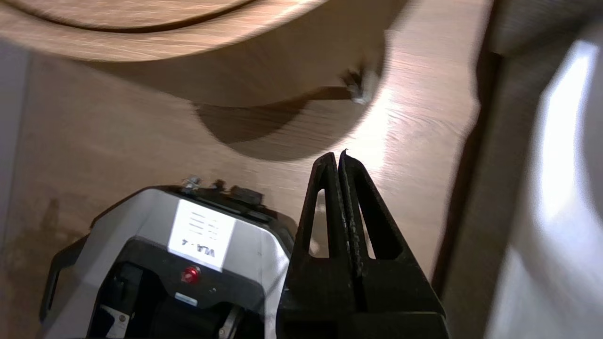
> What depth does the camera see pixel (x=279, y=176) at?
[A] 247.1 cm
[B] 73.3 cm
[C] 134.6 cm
[B] 73.3 cm
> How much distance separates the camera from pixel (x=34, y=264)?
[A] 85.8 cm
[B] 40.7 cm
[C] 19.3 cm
[A] 85.8 cm
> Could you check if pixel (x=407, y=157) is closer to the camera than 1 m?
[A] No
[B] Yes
[B] Yes
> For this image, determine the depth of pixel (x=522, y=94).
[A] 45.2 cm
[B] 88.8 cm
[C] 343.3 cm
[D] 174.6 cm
[A] 45.2 cm
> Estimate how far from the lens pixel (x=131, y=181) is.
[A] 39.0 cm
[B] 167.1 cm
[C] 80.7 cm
[C] 80.7 cm
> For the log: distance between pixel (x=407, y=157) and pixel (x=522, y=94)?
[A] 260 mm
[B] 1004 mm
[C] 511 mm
[A] 260 mm
